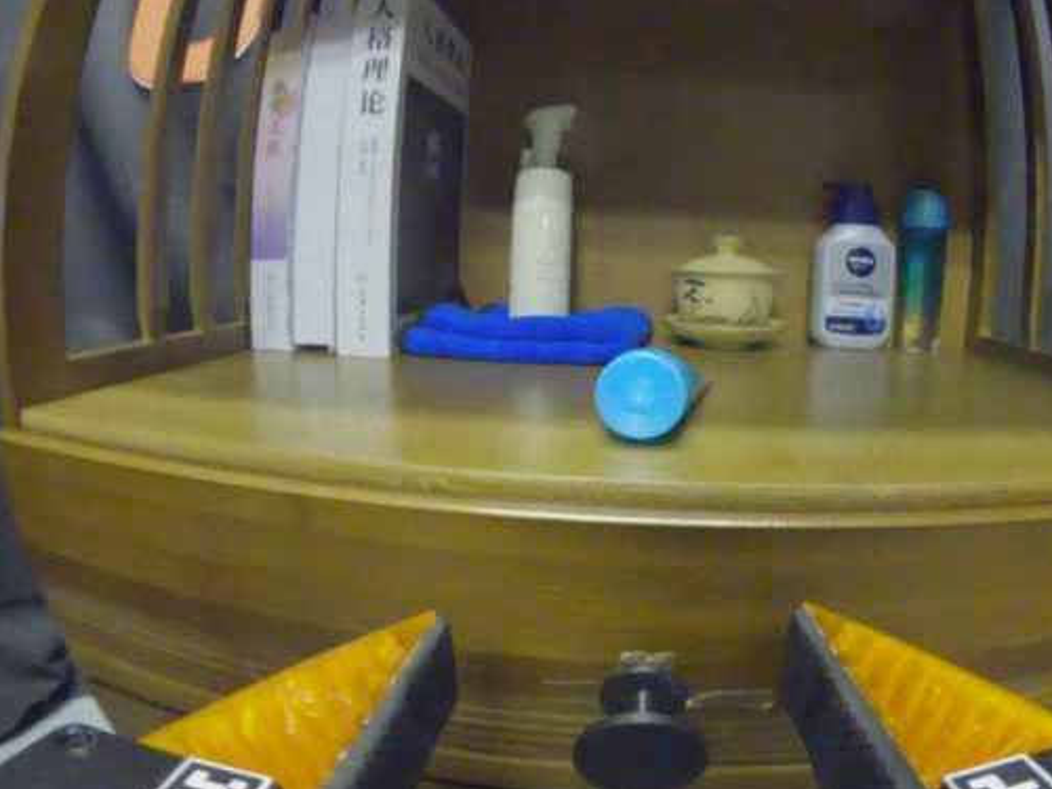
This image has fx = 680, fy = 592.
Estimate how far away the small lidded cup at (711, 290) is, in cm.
46.4
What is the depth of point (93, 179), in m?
0.766
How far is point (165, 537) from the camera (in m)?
0.187
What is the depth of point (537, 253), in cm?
47.2
